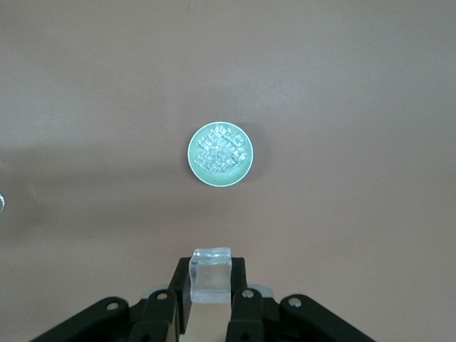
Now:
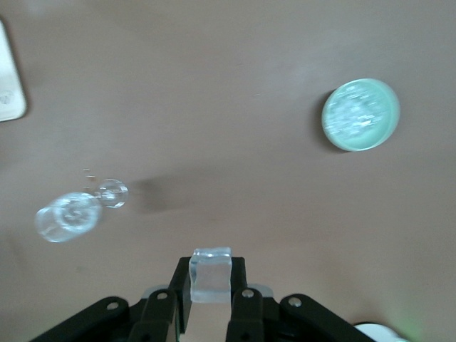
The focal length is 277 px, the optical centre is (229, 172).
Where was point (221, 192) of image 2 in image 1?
[97, 211]
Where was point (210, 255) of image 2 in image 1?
moved
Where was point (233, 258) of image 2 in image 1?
on the gripper
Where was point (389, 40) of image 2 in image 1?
[258, 87]
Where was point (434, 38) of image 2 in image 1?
[297, 91]
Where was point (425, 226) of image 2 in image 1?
[285, 260]
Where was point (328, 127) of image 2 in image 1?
[194, 162]
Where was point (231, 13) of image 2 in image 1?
[113, 43]
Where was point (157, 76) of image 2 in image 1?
[39, 93]
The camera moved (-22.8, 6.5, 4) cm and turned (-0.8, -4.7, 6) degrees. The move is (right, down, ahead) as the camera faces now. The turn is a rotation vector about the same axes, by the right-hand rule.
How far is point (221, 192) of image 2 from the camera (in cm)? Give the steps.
In image 1: (97, 211)
Lens distortion: small
Without the rotation = (97, 211) rotated by (0.8, 4.7, -6) degrees = (128, 218)
Parallax in x = 128 - 221 = -93 px
Pixels from centre = 128 - 229 = -101 px
Depth = (focal length · move right - pixels from centre · move ahead) / parallax = (277 · (-22.8) - (-101) · 4) / (-93) = (-6315.6 - (-404)) / (-93) = -5911.6 / (-93) = 63.6 cm
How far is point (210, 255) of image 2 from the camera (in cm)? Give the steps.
In image 1: it moved, so can't triangulate
Estimated depth ≈ 15.1 cm
